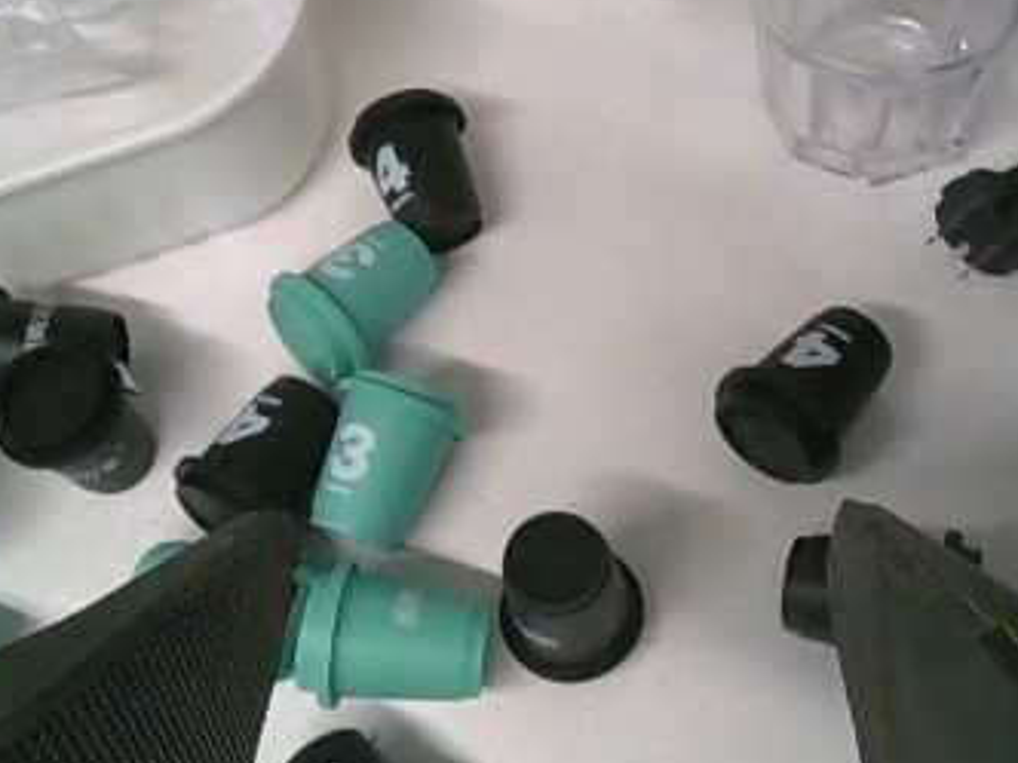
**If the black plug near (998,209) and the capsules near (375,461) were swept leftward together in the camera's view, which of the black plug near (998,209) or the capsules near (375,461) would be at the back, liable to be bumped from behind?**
The black plug.

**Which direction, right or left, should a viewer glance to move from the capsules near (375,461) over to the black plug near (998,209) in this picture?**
Right.

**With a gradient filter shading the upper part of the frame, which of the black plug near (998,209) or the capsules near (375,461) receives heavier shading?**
The black plug.

